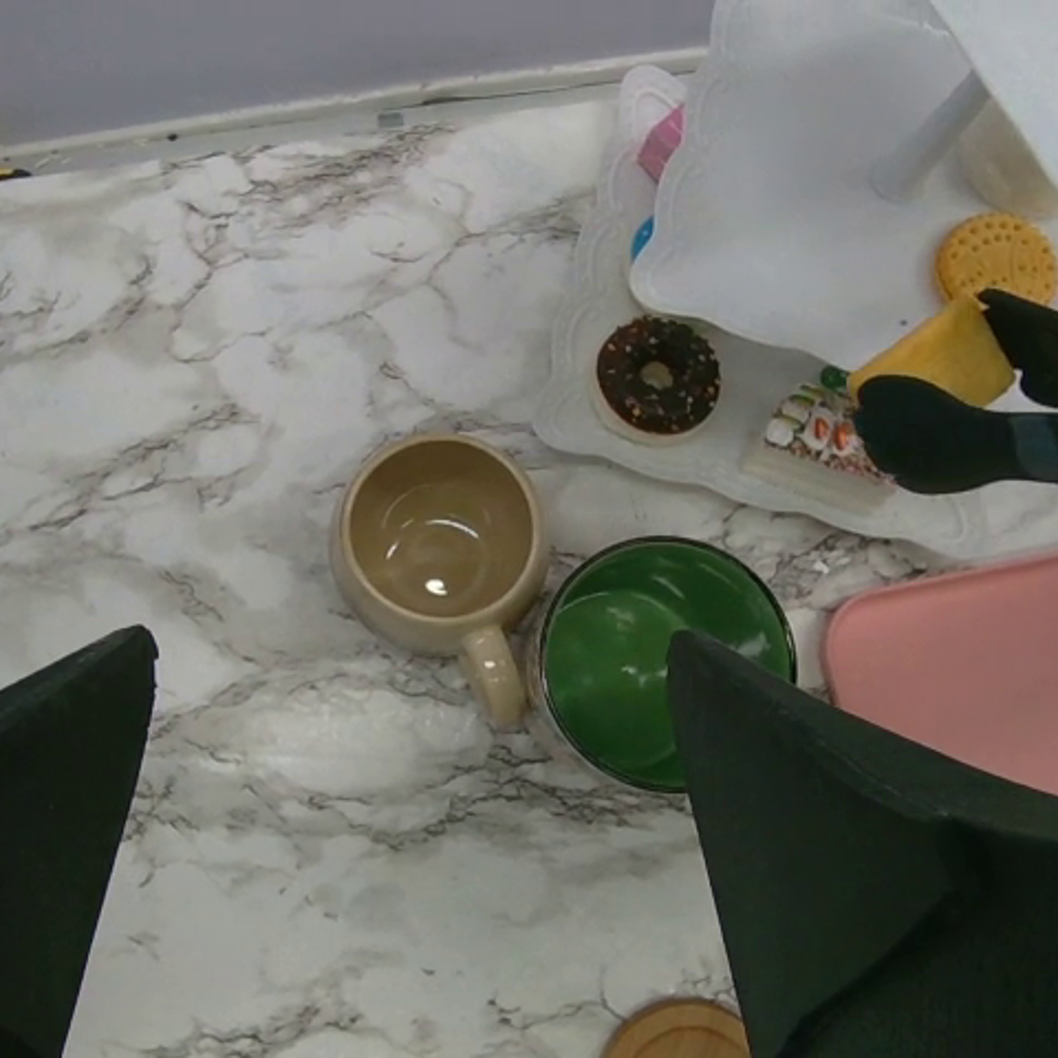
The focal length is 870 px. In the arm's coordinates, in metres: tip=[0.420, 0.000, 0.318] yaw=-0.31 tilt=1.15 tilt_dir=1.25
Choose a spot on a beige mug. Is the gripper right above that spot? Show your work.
Beige mug: at (437, 552)
Where the gripper would land: (414, 739)
Offset right in the image ≈ 0.011 m
Offset up in the image ≈ 0.092 m
Image right, in the arm's axes = (cos(yaw), sin(yaw)) = (cos(-0.31), sin(-0.31)) = (0.952, -0.305)
Image up, in the arm's axes = (-sin(yaw), cos(yaw)) = (0.305, 0.952)
Move = offset right × image right + offset up × image up = 0.011 × (0.952, -0.305) + 0.092 × (0.305, 0.952) = (0.039, 0.084) m
New position = tip + move = (0.420, 0.000) + (0.039, 0.084) = (0.459, 0.084) m
Length of the move = √(0.039² + 0.084²) = 0.093 m
Lined up (within 0.02 m)? 0.093 ≥ 0.02, so no
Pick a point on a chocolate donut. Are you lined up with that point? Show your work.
Chocolate donut: at (657, 373)
Where the gripper would land: (414, 739)
Offset right in the image ≈ 0.127 m
Offset up in the image ≈ 0.188 m
Image right, in the arm's axes = (cos(yaw), sin(yaw)) = (cos(-0.31), sin(-0.31)) = (0.952, -0.305)
Image up, in the arm's axes = (-sin(yaw), cos(yaw)) = (0.305, 0.952)
Move = offset right × image right + offset up × image up = 0.127 × (0.952, -0.305) + 0.188 × (0.305, 0.952) = (0.178, 0.140) m
New position = tip + move = (0.420, 0.000) + (0.178, 0.140) = (0.598, 0.140) m
Length of the move = √(0.178² + 0.140²) = 0.226 m
Lined up (within 0.02 m)? 0.226 ≥ 0.02, so no
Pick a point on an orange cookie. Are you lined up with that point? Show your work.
Orange cookie: at (1001, 252)
Where the gripper would land: (414, 739)
Offset right in the image ≈ 0.238 m
Offset up in the image ≈ 0.187 m
Image right, in the arm's axes = (cos(yaw), sin(yaw)) = (cos(-0.31), sin(-0.31)) = (0.952, -0.305)
Image up, in the arm's axes = (-sin(yaw), cos(yaw)) = (0.305, 0.952)
Move = offset right × image right + offset up × image up = 0.238 × (0.952, -0.305) + 0.187 × (0.305, 0.952) = (0.284, 0.105) m
New position = tip + move = (0.420, 0.000) + (0.284, 0.105) = (0.704, 0.105) m
Length of the move = √(0.284² + 0.105²) = 0.303 m
Lined up (within 0.02 m)? 0.303 ≥ 0.02, so no
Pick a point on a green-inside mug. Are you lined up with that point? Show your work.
Green-inside mug: at (605, 633)
Where the gripper would land: (414, 739)
Offset right in the image ≈ 0.095 m
Offset up in the image ≈ 0.050 m
Image right, in the arm's axes = (cos(yaw), sin(yaw)) = (cos(-0.31), sin(-0.31)) = (0.952, -0.305)
Image up, in the arm's axes = (-sin(yaw), cos(yaw)) = (0.305, 0.952)
Move = offset right × image right + offset up × image up = 0.095 × (0.952, -0.305) + 0.050 × (0.305, 0.952) = (0.106, 0.019) m
New position = tip + move = (0.420, 0.000) + (0.106, 0.019) = (0.526, 0.019) m
Length of the move = √(0.106² + 0.019²) = 0.108 m
Lined up (within 0.02 m)? 0.108 ≥ 0.02, so no
